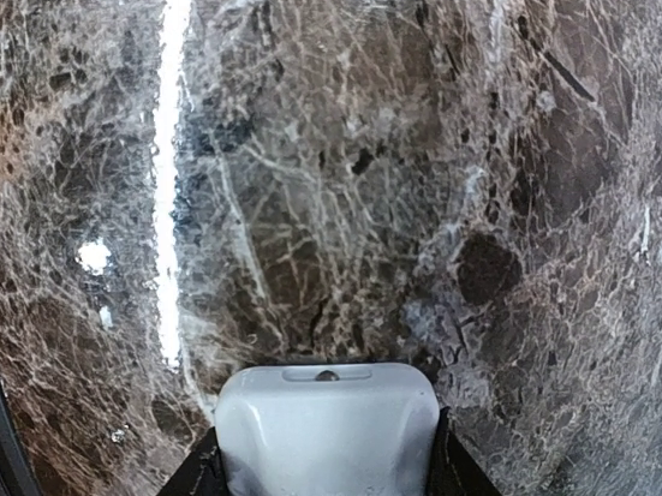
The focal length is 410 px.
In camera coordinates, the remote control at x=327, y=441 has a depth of 78 millimeters.
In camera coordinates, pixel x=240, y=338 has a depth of 88 millimeters.
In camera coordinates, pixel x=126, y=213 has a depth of 79 millimeters.
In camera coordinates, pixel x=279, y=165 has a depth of 79 millimeters.
